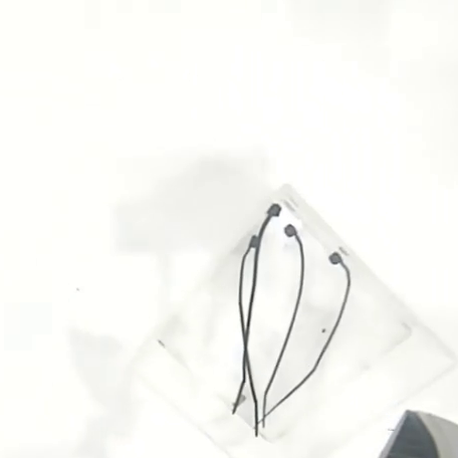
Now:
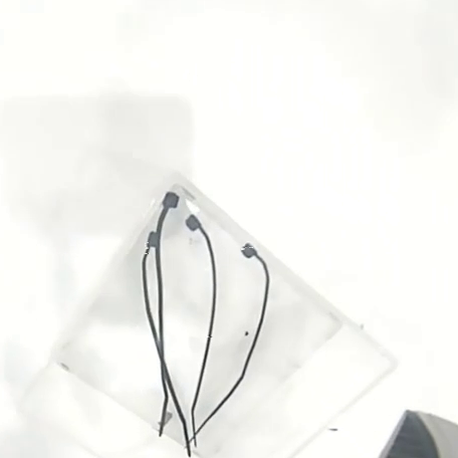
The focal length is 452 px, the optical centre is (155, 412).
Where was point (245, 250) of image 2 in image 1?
[332, 257]
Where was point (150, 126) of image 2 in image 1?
[265, 147]
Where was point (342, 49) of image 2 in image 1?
[440, 93]
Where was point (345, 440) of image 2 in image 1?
hidden
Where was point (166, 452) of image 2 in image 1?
[238, 429]
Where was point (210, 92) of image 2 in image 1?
[320, 123]
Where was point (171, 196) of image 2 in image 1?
[275, 206]
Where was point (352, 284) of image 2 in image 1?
[425, 295]
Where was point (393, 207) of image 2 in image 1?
out of view
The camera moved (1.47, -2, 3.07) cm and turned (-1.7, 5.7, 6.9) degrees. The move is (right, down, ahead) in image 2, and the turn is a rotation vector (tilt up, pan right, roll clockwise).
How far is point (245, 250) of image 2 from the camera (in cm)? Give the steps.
In image 1: (332, 257)
Lens distortion: small
Without the rotation = (332, 257) rotated by (1.7, -5.7, -6.9) degrees = (264, 230)
Shift in y = 230 - 250 = -20 px
Pixels from centre = 230 - 412 = -182 px
Depth = (focal length * move down - pixels from centre * move ahead) / shift = (452 * (-2) - (-182) * 3.07) / (-20) = (-904 - (-558.74)) / (-20) = -345.26 / (-20) = 17.3 cm
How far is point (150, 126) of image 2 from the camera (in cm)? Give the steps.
In image 1: (265, 147)
Lens distortion: small
Without the rotation = (265, 147) rotated by (1.7, -5.7, -6.9) degrees = (187, 124)
Shift in x = 187 - 150 = 37 px
Pixels from centre = 187 - 155 = 32 px
Depth = (focal length * move right - pixels from centre * move ahead) / shift = (452 * 1.47 - 32 * 3.07) / 37 = (664.44 - 98.24) / 37 = 566.2 / 37 = 15.3 cm
